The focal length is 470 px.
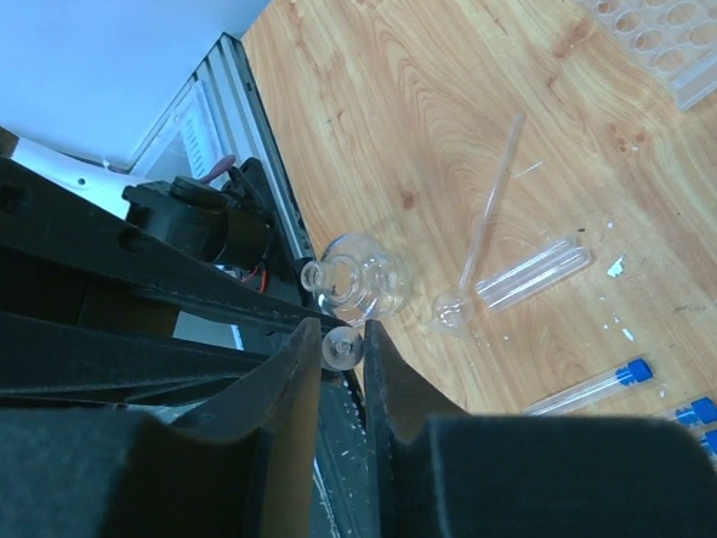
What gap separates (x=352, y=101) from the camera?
1.525ft

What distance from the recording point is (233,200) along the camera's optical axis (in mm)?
478

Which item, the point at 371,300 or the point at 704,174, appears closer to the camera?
the point at 704,174

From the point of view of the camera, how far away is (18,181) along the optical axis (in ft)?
0.407

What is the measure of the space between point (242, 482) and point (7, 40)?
27.01 inches

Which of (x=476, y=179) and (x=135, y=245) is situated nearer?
(x=135, y=245)

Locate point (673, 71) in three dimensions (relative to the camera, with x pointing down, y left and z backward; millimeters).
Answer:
(-124, -197, -289)

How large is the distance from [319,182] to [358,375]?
0.196 meters

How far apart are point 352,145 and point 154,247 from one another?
33.3cm

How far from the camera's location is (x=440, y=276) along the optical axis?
0.378 metres

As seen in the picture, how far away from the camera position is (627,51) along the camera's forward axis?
30.8 centimetres

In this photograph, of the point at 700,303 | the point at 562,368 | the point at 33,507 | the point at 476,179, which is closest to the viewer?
the point at 33,507

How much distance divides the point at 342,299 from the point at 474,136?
0.546 feet

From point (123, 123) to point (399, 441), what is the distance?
77.1 centimetres

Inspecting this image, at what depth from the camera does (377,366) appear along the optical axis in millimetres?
101

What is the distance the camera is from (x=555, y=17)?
34.3 cm

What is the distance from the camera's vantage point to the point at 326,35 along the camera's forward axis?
50.1cm

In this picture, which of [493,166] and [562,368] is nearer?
[562,368]

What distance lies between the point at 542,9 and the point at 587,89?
7.9 cm

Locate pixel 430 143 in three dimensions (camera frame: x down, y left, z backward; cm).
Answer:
(-10.6, -6.1, -40.0)

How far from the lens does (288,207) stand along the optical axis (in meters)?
0.508

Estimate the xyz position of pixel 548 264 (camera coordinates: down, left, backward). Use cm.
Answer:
(-0.3, -13.2, -32.4)

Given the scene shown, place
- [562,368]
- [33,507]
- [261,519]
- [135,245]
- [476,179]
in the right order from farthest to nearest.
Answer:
[476,179], [562,368], [135,245], [261,519], [33,507]
